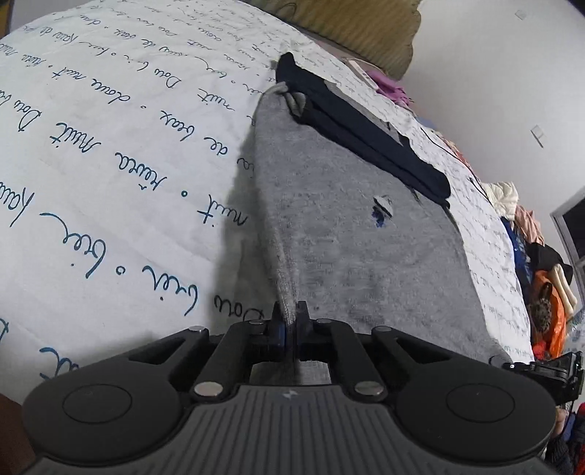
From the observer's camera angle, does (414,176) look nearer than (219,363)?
No

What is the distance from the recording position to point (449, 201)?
21.87 inches

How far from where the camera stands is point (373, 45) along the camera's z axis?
1.323 m

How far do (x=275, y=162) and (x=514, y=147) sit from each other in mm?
2228

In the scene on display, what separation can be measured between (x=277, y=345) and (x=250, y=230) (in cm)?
10.9

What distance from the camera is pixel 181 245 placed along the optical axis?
15.6cm

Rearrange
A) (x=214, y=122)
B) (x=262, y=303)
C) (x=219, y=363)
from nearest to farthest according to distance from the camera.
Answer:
(x=219, y=363)
(x=262, y=303)
(x=214, y=122)

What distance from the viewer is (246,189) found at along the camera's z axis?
0.680ft

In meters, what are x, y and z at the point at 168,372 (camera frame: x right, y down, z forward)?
(-0.033, 0.035, 0.062)

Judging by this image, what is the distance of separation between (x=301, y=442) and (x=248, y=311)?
0.400 ft

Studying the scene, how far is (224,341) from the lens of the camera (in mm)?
85

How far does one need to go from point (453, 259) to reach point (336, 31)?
1338mm

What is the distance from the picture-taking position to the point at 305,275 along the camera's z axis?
0.184 metres

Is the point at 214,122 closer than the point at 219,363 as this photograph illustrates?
No

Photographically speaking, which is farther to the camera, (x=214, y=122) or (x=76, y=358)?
(x=214, y=122)

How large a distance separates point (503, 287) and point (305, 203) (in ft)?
2.030

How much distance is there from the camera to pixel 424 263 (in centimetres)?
30.5

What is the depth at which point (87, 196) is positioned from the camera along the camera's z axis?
12.9 centimetres

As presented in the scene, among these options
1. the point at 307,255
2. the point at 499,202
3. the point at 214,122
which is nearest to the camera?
the point at 307,255

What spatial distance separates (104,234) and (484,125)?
7.673ft

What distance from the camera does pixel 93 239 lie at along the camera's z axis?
0.123 metres

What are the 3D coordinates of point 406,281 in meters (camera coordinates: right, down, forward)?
(0.116, 0.038, 0.254)

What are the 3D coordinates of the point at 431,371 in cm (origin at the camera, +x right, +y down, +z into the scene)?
(3.9, 3.5, 6.2)
